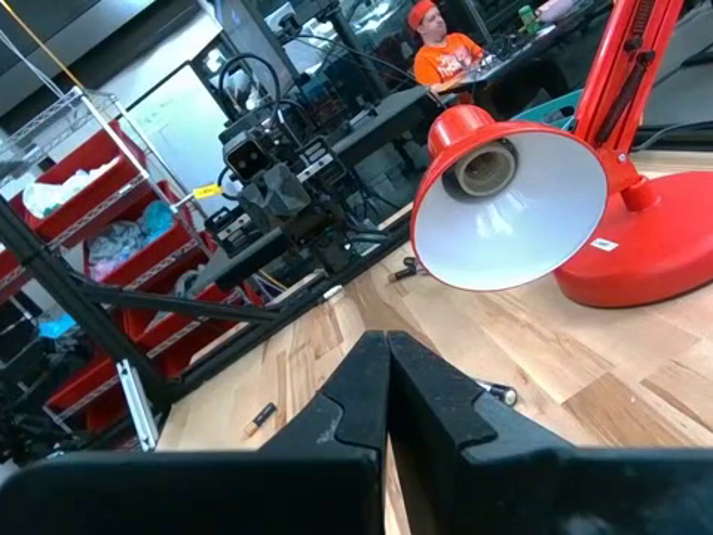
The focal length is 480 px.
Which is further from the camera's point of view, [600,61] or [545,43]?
[545,43]

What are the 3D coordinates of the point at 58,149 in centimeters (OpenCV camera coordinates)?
(-144.3, -57.2, 227.5)

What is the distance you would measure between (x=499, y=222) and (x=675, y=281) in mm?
125

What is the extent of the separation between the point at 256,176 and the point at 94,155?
69.36 inches

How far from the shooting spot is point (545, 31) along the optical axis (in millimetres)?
2056

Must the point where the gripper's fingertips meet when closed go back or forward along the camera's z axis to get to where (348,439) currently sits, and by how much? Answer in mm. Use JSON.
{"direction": "back", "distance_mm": 49}

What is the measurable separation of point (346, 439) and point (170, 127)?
9.494 feet

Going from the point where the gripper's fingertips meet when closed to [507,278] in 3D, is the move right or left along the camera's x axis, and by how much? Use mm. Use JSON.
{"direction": "right", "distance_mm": 98}

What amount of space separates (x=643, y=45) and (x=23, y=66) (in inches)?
116.56

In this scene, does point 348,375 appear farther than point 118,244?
No

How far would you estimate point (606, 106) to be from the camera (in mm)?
369

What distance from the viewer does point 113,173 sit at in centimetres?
194.3

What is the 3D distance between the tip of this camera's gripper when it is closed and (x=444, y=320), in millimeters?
396

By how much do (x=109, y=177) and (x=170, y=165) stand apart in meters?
0.759

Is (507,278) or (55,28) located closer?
(507,278)

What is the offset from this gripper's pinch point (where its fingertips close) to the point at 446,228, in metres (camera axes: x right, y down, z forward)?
(0.054, -0.046, 0.223)

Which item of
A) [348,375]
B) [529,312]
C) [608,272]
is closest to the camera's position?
[348,375]

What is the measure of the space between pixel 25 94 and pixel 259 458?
3118mm

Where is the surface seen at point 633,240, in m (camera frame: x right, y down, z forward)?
(0.212, -0.021, 0.374)

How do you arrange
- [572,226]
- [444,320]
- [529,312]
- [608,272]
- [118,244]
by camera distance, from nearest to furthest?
[572,226]
[608,272]
[529,312]
[444,320]
[118,244]

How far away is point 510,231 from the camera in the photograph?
0.341 metres

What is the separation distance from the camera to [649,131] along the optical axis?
555mm

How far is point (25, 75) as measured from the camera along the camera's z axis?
96.09 inches

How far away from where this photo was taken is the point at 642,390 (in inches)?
11.64

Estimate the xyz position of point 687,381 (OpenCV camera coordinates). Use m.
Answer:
(0.192, 0.066, 0.284)

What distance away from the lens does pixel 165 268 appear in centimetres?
200.7

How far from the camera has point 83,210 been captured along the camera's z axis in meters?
1.972
